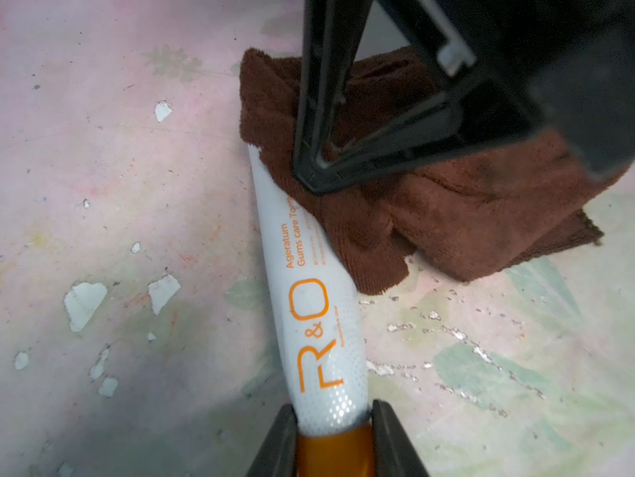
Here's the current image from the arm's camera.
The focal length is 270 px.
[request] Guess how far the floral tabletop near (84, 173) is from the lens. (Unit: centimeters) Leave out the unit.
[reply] 14.4
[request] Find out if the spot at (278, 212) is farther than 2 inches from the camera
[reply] yes
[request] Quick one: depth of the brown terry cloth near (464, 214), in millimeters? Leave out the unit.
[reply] 111
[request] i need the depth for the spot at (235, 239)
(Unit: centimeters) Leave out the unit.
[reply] 12.9
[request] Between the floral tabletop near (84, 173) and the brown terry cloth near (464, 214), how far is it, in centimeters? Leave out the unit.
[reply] 18.4
